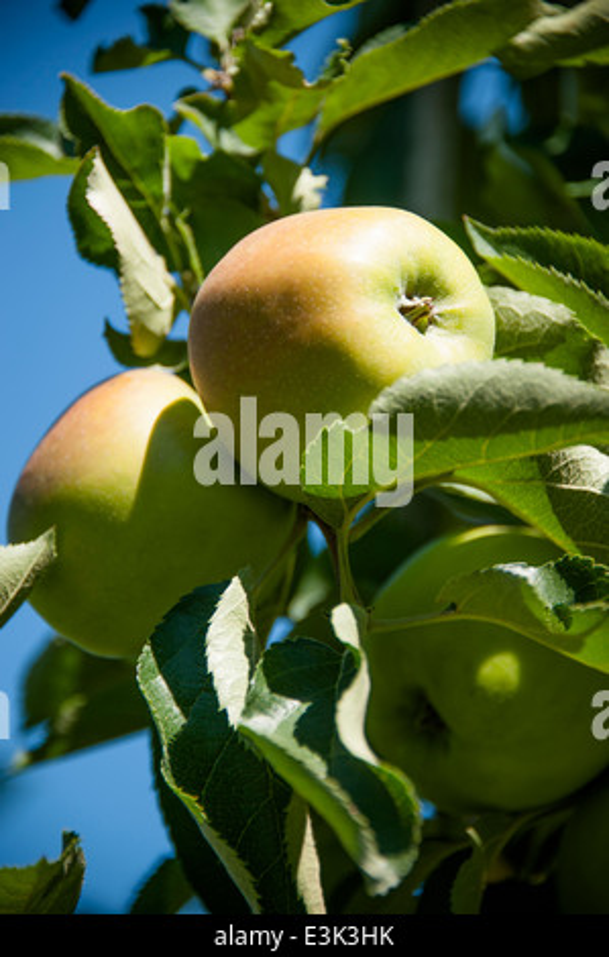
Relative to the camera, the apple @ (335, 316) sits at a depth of 394 mm.
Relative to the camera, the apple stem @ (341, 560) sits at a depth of 414 mm.
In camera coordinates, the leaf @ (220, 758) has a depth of 377 mm.
